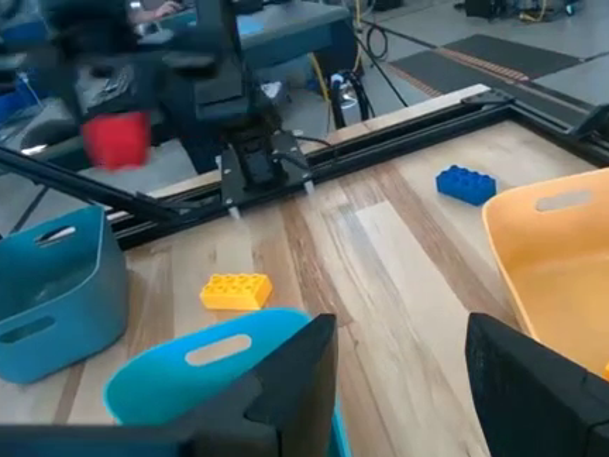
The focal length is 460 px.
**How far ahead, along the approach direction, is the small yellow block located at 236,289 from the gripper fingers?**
12 in from the fingertips.

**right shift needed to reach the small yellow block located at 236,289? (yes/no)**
No

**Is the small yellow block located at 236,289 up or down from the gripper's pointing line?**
It's down in the gripper's frame.

